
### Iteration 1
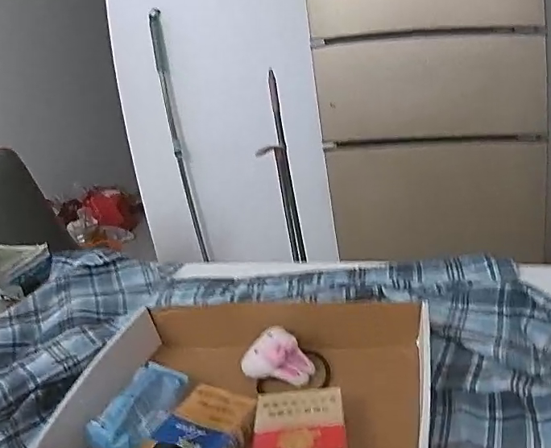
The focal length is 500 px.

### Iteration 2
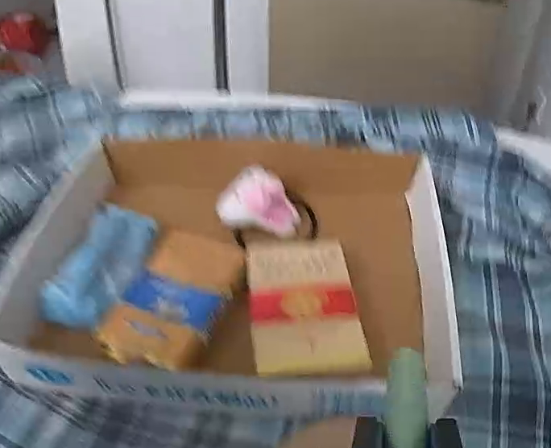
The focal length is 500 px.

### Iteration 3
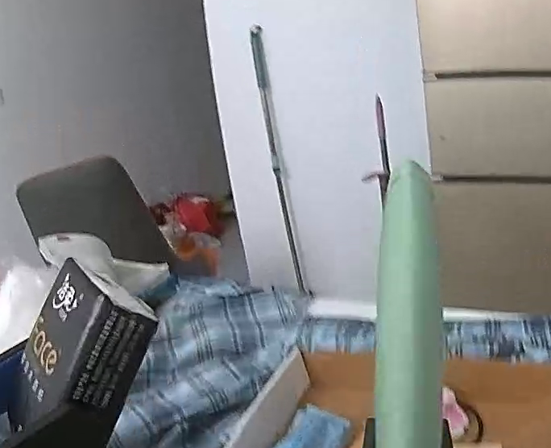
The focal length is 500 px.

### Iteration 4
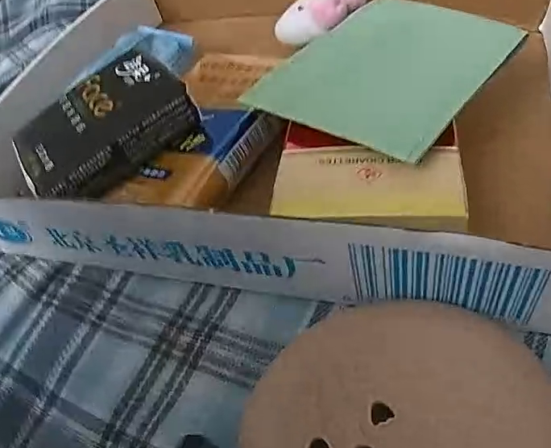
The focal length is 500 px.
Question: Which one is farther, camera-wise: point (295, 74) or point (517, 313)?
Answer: point (295, 74)

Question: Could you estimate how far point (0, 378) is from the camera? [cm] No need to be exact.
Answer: approx. 16 centimetres

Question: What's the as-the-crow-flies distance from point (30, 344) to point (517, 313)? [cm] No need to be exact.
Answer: approx. 16 centimetres

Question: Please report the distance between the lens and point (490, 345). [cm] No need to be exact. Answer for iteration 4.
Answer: approx. 11 centimetres

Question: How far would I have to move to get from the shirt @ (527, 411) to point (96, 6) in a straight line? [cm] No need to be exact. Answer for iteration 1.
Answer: approx. 384 centimetres

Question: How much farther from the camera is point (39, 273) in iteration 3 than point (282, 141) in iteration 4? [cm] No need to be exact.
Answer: 35 centimetres

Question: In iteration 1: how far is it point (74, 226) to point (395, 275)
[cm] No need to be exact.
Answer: approx. 259 centimetres

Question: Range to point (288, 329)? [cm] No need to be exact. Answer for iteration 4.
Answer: approx. 14 centimetres

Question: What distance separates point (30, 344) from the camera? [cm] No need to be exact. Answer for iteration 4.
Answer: approx. 16 centimetres

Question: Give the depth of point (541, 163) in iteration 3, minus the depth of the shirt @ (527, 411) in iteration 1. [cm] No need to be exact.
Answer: 73 centimetres

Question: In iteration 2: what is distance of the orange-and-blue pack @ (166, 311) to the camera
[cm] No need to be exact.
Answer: approx. 26 centimetres

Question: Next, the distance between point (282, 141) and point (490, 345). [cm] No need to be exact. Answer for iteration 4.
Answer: approx. 11 centimetres

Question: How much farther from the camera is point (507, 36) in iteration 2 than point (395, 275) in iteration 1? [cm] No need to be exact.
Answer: 98 centimetres

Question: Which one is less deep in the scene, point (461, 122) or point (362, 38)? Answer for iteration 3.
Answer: point (461, 122)

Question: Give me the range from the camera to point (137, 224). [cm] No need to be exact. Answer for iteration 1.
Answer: approx. 318 centimetres

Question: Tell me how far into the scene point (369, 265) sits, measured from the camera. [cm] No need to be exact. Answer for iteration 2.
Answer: approx. 30 centimetres

